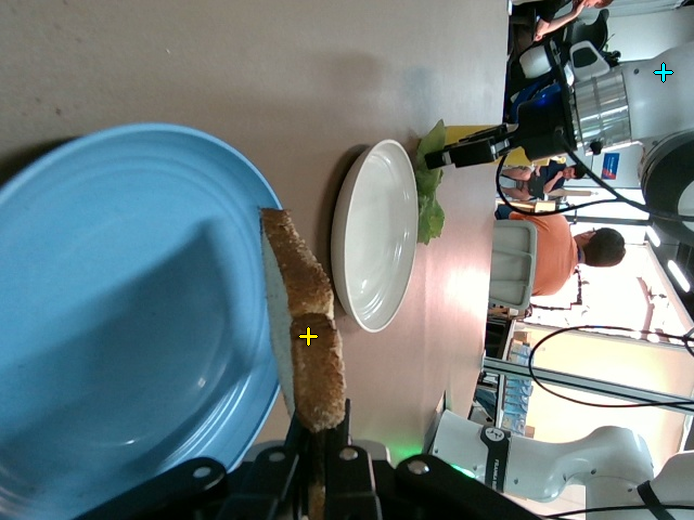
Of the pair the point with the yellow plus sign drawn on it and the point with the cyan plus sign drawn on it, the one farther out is the point with the cyan plus sign drawn on it.
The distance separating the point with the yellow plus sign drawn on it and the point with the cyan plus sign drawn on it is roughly 46.1 cm.
